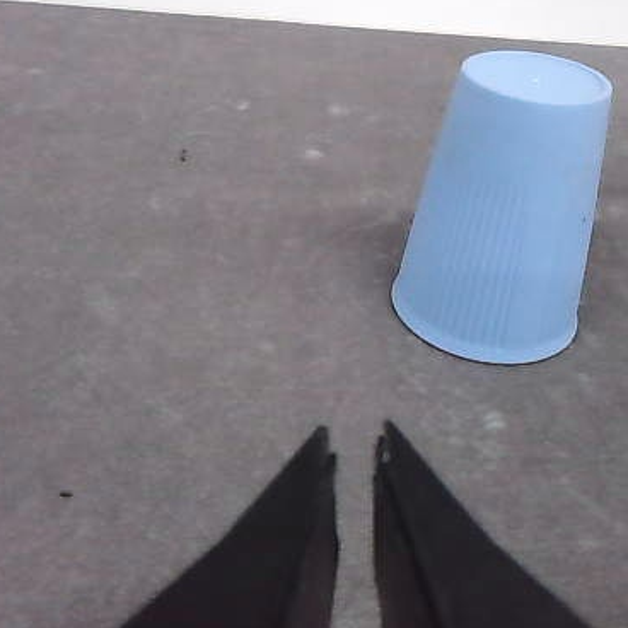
I'm curious how long the cup near (490, 279) is.

125 mm

For the cup near (490, 279), is its width over 100 mm? True or false?

false

please estimate depth for the cup near (490, 279)

306 mm

